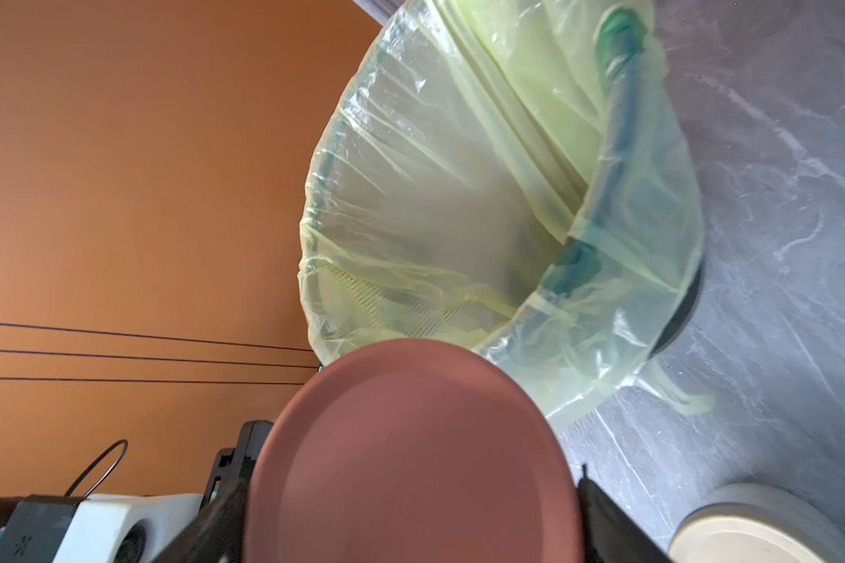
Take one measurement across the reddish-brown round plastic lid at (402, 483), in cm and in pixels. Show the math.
Physical size: about 7.3 cm
Opposite edges: (251, 483), (572, 483)
Apparent size = 572 - 251 = 321 px
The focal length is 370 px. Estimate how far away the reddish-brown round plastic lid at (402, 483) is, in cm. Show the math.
Depth = focal length * physical size / apparent size = 370 * 7.3 / 321 = 8.4 cm
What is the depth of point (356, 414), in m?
0.087
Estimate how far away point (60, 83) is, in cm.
45.4
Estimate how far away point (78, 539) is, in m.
0.136
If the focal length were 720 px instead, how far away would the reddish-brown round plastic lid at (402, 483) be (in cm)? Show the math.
Depth = focal length * physical size / apparent size = 720 * 7.3 / 321 = 16.4 cm
